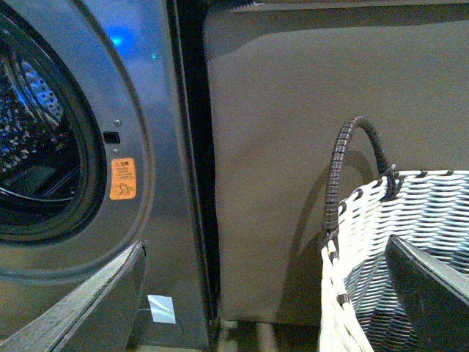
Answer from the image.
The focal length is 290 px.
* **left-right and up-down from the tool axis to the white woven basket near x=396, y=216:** 8 in right; 6 in down
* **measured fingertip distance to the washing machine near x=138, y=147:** 11 in
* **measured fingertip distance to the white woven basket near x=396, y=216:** 13 in
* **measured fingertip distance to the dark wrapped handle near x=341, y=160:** 6 in
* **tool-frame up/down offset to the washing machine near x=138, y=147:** 3 in down
